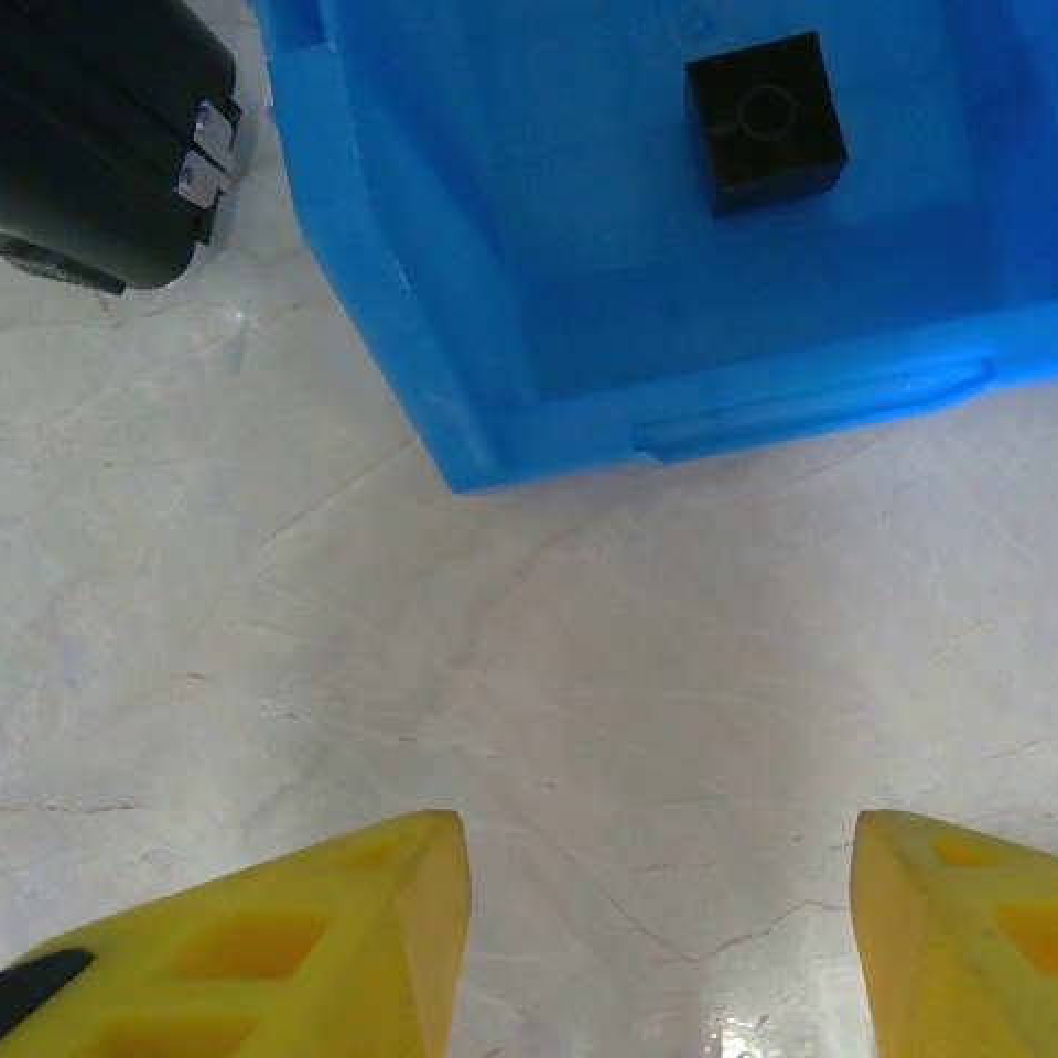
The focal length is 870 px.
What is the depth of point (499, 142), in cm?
22.8
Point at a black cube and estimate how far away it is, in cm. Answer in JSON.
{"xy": [759, 100], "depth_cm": 20.5}
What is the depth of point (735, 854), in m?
0.230
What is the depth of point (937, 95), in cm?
22.6
